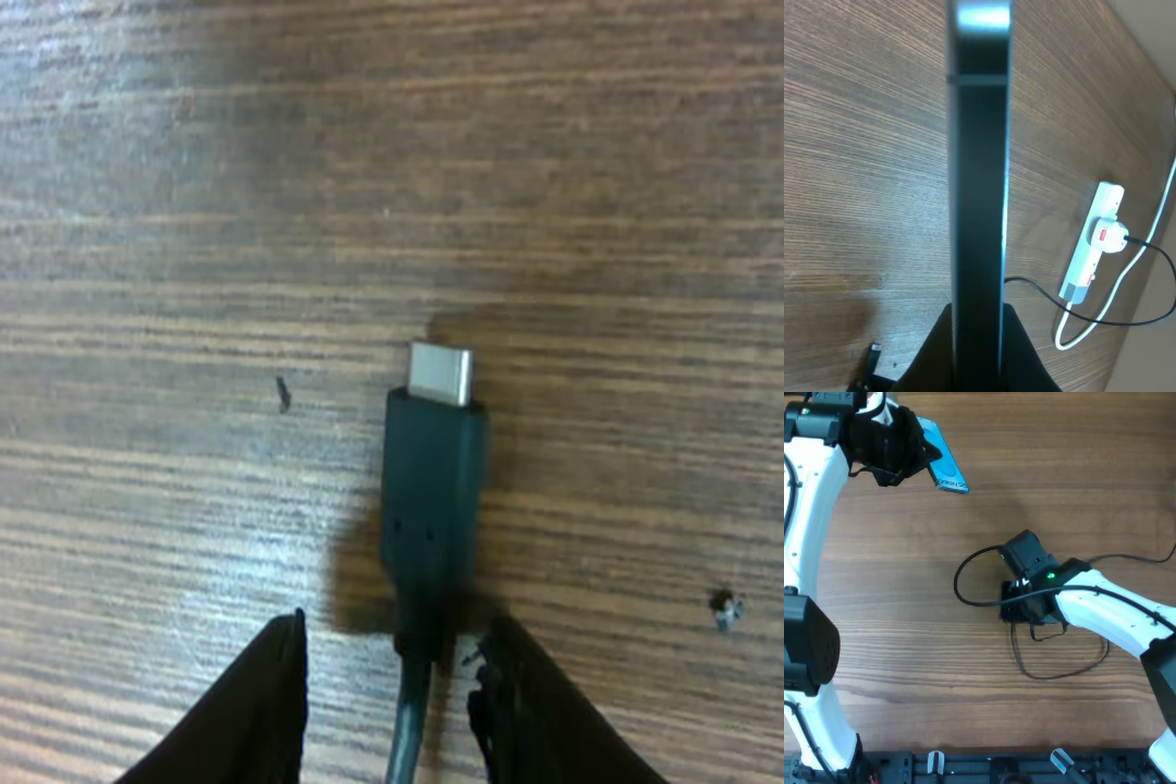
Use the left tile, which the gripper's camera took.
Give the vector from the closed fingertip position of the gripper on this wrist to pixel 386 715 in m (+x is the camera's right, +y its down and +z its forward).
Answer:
(-0.001, 0.014, 0.012)

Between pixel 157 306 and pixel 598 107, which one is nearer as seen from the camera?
pixel 598 107

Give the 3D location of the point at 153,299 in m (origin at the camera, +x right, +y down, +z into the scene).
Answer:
(-0.033, -0.013, 0.097)

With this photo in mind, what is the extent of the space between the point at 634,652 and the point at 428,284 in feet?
0.18

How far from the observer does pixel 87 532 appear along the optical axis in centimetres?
11.3

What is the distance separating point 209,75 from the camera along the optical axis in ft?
0.28

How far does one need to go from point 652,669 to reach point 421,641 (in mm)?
31

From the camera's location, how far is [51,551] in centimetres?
11.6

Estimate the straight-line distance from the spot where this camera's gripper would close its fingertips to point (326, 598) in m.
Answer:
0.01

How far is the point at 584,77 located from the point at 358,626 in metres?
0.08

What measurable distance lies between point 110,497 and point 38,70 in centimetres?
6.1

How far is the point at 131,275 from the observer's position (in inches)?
3.80

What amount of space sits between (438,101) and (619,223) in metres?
0.02

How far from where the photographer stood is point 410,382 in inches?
3.44

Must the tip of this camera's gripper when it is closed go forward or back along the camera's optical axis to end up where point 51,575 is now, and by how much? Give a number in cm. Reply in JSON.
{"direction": "forward", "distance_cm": 2.3}

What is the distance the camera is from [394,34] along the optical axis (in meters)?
0.08

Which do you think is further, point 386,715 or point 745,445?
point 386,715

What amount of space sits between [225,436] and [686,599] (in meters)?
0.07

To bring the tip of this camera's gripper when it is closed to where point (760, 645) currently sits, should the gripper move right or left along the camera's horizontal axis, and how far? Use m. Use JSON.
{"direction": "right", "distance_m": 0.045}

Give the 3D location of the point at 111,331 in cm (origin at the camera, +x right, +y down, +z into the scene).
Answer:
(-4.0, -0.8, 10.0)

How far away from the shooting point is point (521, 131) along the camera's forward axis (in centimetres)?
7.8

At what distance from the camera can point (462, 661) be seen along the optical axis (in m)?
0.10

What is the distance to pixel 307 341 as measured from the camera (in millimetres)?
92

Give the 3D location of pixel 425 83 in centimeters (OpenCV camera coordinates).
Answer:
(0.4, -3.5, 7.9)

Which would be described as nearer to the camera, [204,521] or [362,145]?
[362,145]
